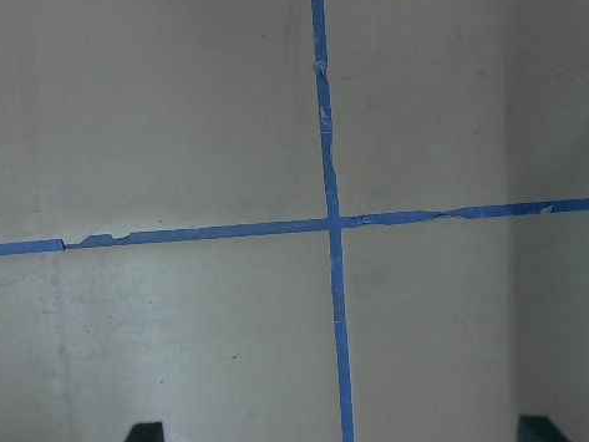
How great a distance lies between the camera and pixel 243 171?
1.589 ft

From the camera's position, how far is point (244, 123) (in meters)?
0.481

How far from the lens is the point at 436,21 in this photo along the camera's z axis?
0.470m

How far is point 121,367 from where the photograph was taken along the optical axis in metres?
0.501

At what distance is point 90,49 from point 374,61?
23.6cm

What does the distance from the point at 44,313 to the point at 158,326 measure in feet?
0.327

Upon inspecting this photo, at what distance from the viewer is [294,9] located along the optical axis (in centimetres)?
47.2

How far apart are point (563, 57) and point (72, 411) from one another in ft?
1.683

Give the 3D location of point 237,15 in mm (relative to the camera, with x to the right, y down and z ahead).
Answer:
(-47, -169, 474)

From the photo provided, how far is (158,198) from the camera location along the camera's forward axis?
1.601 ft

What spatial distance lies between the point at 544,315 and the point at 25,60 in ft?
1.597

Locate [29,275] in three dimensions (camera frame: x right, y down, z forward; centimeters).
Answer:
(-22.8, 4.7, 49.6)

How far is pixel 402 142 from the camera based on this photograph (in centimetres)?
47.8

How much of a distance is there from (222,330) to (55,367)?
0.150m

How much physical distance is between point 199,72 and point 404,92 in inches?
6.69

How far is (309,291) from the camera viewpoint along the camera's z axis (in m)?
0.491

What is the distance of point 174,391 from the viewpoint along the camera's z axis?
1.644 feet

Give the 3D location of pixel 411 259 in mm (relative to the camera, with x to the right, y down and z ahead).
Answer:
(99, 33, 486)
